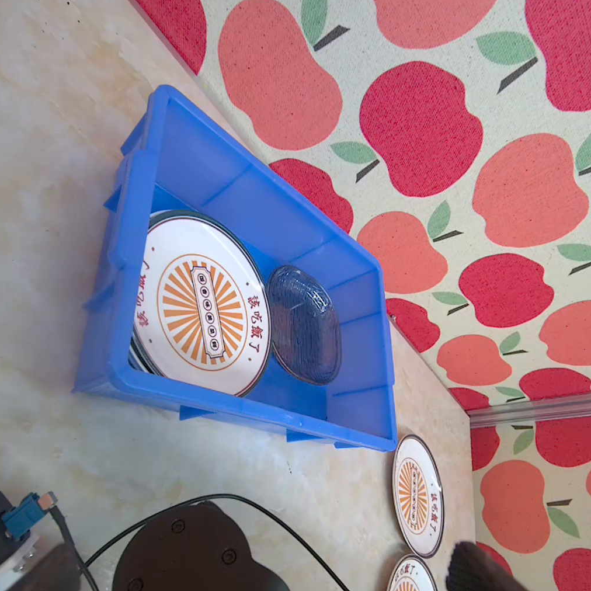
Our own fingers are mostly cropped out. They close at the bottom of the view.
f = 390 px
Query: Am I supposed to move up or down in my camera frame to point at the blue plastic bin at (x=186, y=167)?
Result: up
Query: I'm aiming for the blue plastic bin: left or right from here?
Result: left
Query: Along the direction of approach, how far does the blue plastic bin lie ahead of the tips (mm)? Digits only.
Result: 362
